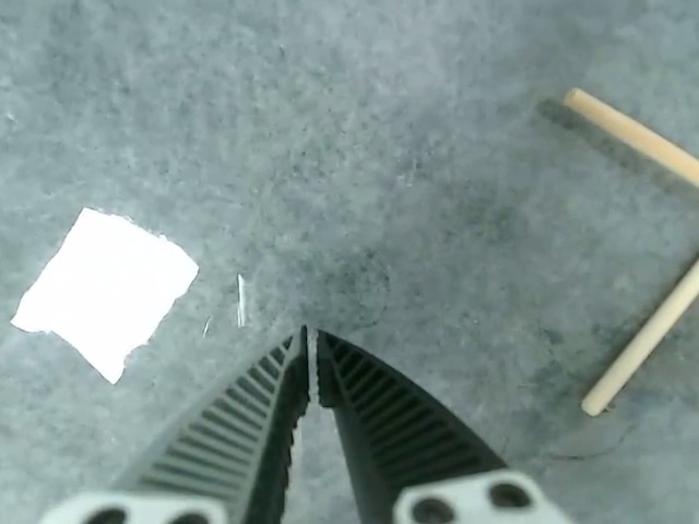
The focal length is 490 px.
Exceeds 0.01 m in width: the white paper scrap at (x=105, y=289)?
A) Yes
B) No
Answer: A
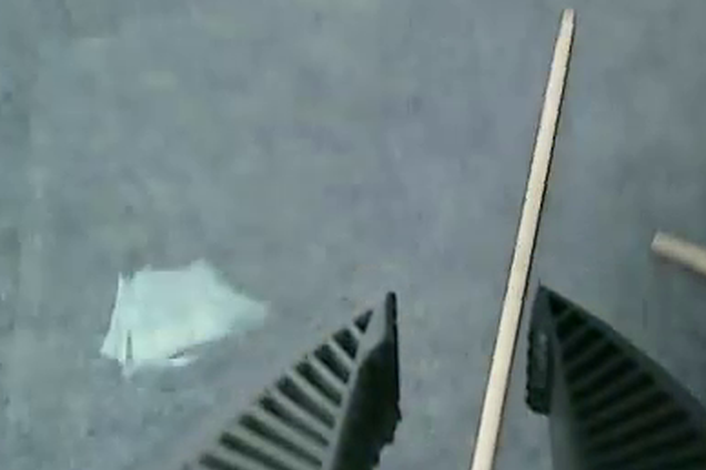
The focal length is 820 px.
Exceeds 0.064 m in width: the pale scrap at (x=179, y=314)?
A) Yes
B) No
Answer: B
